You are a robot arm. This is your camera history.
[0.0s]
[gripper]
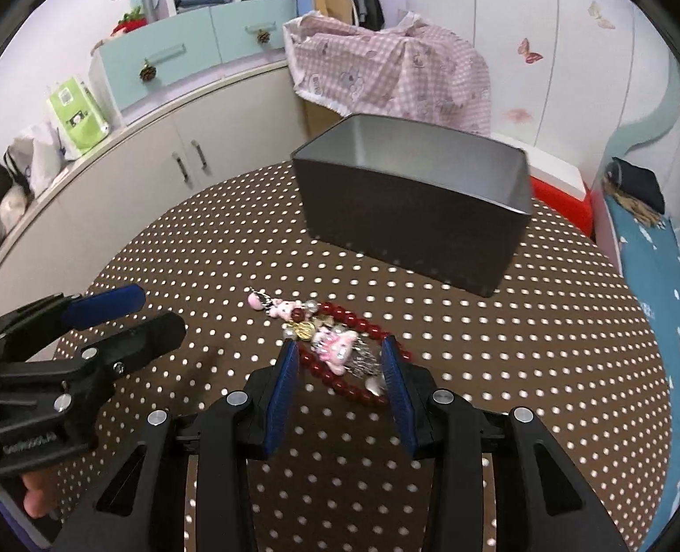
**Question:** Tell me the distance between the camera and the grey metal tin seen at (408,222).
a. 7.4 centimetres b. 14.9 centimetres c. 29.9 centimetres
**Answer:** b

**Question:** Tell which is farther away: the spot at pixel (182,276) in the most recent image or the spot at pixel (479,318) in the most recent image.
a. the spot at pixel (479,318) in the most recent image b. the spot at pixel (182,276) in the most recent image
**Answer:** b

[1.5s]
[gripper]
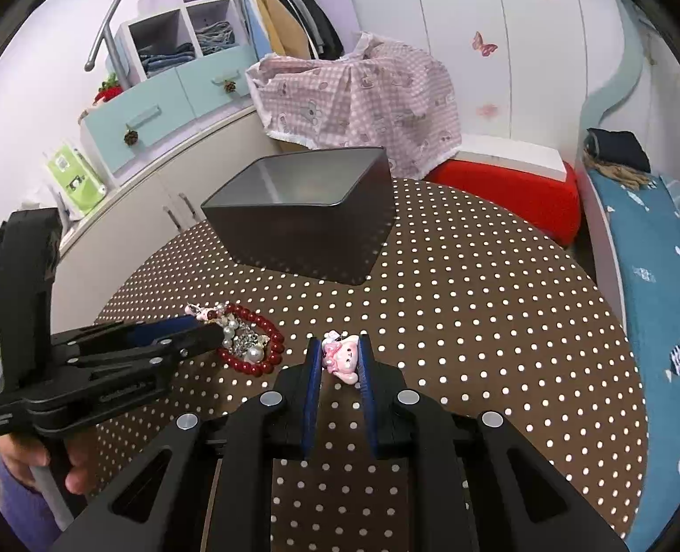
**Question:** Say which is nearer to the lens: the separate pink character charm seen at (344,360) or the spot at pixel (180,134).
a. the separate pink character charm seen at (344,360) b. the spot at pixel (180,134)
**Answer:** a

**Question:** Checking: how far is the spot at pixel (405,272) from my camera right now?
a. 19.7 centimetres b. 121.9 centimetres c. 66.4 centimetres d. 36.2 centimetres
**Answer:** a

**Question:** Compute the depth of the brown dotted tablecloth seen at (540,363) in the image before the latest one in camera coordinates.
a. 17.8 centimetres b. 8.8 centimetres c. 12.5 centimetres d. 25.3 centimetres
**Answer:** c

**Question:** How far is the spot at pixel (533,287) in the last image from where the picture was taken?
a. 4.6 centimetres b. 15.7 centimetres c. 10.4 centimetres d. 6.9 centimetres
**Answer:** b

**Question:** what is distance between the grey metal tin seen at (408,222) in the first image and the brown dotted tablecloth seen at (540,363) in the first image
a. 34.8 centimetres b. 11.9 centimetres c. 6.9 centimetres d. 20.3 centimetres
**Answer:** b

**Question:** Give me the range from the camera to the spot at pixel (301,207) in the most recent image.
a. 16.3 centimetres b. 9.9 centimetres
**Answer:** a

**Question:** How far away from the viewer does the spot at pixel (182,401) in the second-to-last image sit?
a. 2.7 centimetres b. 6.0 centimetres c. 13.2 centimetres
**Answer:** c

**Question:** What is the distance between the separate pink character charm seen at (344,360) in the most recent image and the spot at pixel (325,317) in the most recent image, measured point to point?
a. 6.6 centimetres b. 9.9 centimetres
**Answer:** a

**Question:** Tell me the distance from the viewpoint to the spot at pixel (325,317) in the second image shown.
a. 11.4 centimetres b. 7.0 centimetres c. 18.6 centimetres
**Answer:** c

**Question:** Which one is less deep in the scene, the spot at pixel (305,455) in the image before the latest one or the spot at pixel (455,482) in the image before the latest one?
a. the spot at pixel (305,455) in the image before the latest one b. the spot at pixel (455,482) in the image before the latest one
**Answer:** b

